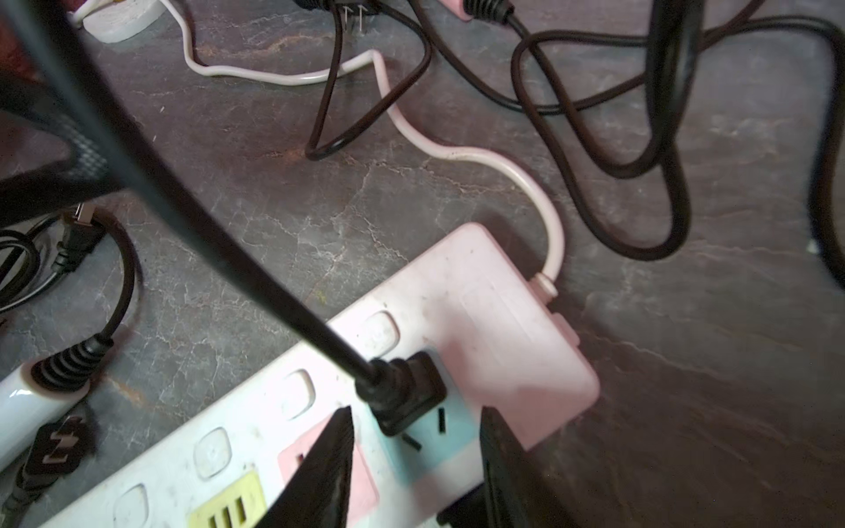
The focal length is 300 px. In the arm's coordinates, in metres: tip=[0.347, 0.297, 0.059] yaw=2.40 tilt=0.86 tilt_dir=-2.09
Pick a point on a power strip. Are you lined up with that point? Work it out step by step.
Power strip: at (493, 292)
Where the gripper would land if it went straight down: (428, 422)
Gap right in the image: about 0.027 m
Gap up in the image: about 0.043 m
Image right, in the arm's axes = (cos(yaw), sin(yaw)) = (cos(2.40), sin(2.40)) = (-0.737, 0.675)
Image up, in the arm's axes = (-sin(yaw), cos(yaw)) = (-0.675, -0.737)
Move = gap right * image right + gap up * image up = 0.027 * (-0.737, 0.675) + 0.043 * (-0.675, -0.737) = (-0.049, -0.013) m
Target = tip + move = (0.347, 0.297) + (-0.049, -0.013) = (0.298, 0.284) m
Length of the move = sqrt((-0.049)^2 + (-0.013)^2) = 0.051 m
Lined up (within 0.02 m)? 0.051 >= 0.02, so no
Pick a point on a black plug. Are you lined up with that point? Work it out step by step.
Black plug: at (402, 393)
Where the gripper would land if it went straight down: (428, 422)
Gap right in the image: about -0.002 m
Gap up in the image: about 0.009 m
Image right, in the arm's axes = (cos(yaw), sin(yaw)) = (cos(2.40), sin(2.40)) = (-0.737, 0.675)
Image up, in the arm's axes = (-sin(yaw), cos(yaw)) = (-0.675, -0.737)
Move = gap right * image right + gap up * image up = -0.002 * (-0.737, 0.675) + 0.009 * (-0.675, -0.737) = (-0.005, -0.008) m
Target = tip + move = (0.347, 0.297) + (-0.005, -0.008) = (0.342, 0.289) m
Length of the move = sqrt((-0.005)^2 + (-0.008)^2) = 0.009 m
Lined up (within 0.02 m)? 0.009 < 0.02, so yes
